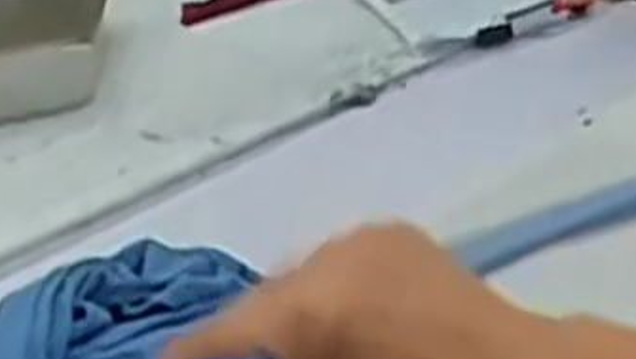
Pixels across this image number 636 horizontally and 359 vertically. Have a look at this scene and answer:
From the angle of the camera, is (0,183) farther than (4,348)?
Yes

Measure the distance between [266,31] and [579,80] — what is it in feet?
1.46

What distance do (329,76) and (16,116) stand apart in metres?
0.39

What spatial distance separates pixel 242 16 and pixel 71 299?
82.5 centimetres

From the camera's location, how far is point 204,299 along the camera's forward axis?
1.07m

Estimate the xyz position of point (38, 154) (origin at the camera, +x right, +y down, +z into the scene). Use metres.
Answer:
(-0.334, -0.030, 1.575)

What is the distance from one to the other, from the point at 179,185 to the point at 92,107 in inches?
8.37

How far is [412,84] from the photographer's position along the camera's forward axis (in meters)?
1.58

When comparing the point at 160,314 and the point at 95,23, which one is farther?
the point at 95,23

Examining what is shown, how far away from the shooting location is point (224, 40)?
5.615ft

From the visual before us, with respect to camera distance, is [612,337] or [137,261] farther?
[137,261]

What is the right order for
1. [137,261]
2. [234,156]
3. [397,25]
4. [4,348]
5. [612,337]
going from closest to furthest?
[612,337], [4,348], [137,261], [234,156], [397,25]

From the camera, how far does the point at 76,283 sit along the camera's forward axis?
107.7 cm

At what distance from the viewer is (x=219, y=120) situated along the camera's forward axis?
154.3 centimetres

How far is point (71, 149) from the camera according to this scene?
1.56 m

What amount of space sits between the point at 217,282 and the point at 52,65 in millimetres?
624

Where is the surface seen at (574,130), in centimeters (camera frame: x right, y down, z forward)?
(28.4, -5.5, 142.0)

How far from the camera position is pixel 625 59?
1.53 m

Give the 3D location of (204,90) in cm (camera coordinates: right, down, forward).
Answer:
(-13.8, -10.8, 157.4)

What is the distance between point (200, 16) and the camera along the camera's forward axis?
73.71 inches

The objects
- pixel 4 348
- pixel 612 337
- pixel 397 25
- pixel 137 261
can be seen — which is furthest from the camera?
pixel 397 25

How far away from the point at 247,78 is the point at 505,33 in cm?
35.0

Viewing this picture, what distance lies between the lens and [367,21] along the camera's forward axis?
1738mm
